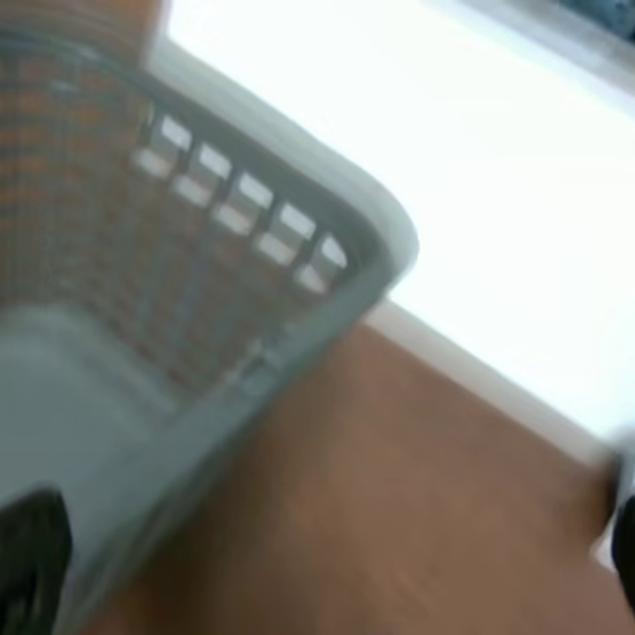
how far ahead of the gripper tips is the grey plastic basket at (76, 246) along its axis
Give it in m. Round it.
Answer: Close to 0.36m.
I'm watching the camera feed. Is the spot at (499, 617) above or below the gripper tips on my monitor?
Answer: The spot at (499, 617) appears below the gripper tips in the photo.
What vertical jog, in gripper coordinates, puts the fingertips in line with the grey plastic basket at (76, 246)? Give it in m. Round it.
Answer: It's 0.08m down in the gripper's frame.
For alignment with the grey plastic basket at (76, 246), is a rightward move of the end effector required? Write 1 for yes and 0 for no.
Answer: 0
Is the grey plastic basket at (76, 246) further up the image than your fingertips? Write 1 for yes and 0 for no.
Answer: 1.
